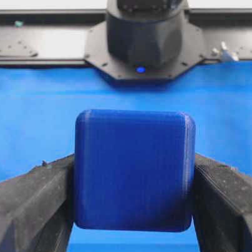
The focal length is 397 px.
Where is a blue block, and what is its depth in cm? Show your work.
Location: (133, 169)
Edge pixels: (74, 168), (193, 173)
Size in the image = sqrt((193 - 74)^2 + (173 - 168)^2) = 119 px
Physical size ≈ 4.2 cm
Depth = focal length * physical size / size in the image = 397 * 4.2 / 119 = 14.0 cm
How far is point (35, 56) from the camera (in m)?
0.629
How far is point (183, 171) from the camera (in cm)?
13.6
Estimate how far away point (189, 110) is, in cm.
54.4
